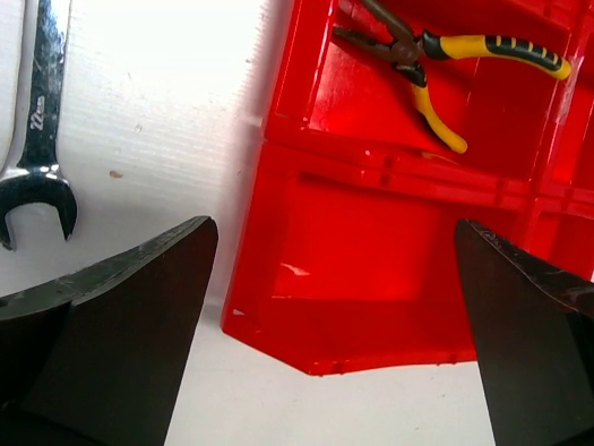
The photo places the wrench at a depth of 23.0 cm.
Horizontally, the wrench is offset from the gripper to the left.
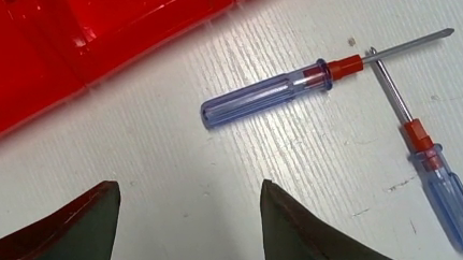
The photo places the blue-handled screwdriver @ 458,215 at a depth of 29.4 cm.
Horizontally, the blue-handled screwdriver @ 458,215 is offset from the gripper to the right.
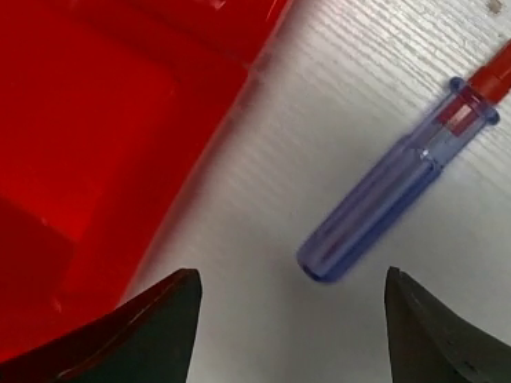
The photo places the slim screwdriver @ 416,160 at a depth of 20.4 cm.
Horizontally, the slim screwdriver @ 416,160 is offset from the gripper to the right.
